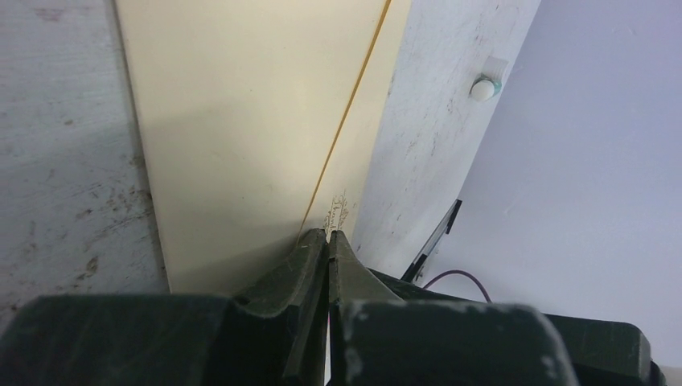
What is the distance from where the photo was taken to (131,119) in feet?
0.20

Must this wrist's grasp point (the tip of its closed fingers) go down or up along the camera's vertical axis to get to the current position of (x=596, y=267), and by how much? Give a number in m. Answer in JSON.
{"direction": "down", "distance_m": 0.118}

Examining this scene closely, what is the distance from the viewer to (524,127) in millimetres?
629

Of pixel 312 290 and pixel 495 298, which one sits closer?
pixel 312 290

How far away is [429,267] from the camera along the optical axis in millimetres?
772

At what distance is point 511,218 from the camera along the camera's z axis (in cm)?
71.1

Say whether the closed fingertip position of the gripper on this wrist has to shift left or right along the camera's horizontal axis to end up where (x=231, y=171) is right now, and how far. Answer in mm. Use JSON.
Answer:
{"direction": "left", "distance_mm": 22}

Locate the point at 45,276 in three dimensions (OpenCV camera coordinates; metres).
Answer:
(-0.051, 0.014, 0.060)

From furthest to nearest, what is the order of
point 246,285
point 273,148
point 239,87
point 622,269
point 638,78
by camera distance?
point 622,269 > point 638,78 > point 246,285 > point 273,148 > point 239,87

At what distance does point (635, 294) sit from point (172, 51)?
85.6 centimetres

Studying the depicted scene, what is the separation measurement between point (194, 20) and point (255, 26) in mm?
16

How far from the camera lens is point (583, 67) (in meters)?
0.55

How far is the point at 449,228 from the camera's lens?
0.79 m

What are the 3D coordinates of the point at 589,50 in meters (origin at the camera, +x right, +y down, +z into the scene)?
(0.393, -0.230, 0.539)

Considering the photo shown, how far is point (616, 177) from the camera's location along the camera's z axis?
1.931 ft

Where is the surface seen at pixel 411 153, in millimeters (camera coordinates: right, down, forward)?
(50, -30, 241)

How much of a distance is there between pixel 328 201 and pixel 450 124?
20.8 centimetres

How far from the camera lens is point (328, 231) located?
16.2cm

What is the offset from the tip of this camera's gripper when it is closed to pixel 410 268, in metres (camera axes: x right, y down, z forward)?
(0.115, 0.092, 0.385)

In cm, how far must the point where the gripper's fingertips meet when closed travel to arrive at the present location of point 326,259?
2.3

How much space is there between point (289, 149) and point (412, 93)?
0.347ft

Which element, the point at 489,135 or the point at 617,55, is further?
the point at 489,135

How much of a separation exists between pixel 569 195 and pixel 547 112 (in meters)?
0.16

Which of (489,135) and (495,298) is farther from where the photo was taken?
(495,298)

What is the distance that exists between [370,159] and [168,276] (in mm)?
110

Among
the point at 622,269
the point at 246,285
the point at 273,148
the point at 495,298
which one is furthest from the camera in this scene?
the point at 495,298

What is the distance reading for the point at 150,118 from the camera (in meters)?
0.06
